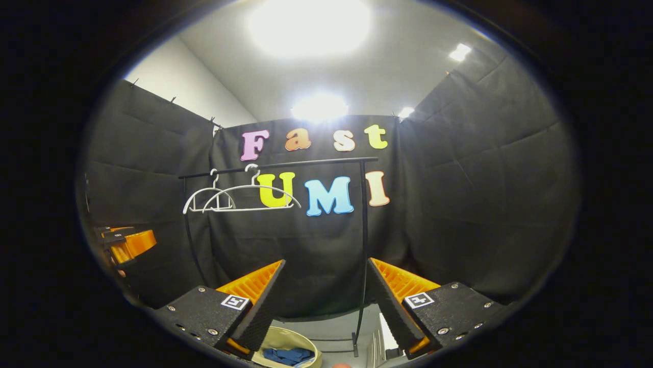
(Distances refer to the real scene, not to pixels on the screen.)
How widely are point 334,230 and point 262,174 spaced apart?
2.474 feet

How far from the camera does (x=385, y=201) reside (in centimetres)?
119.5

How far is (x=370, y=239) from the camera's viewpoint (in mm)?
1135

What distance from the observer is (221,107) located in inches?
73.67

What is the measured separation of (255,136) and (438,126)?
1450 millimetres

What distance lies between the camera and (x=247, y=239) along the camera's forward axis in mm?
1098

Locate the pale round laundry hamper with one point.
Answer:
[301,342]

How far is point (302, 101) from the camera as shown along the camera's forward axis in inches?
98.46

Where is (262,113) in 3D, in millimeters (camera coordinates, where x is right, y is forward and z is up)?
(-1286, 2727, 1653)

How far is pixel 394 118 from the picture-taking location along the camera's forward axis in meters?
1.39

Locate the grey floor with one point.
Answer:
(336, 337)

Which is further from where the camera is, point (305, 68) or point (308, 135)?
point (305, 68)

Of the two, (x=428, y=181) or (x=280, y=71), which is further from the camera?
(x=280, y=71)

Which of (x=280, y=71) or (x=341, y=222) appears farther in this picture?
(x=280, y=71)

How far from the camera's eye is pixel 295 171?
1253mm

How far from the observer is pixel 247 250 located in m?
1.08

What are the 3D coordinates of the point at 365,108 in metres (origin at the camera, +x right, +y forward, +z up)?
(0.722, 2.758, 1.733)

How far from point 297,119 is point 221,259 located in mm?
1573

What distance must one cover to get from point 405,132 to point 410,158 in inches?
11.42

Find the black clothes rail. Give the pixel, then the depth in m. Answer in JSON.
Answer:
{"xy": [278, 165], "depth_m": 0.567}
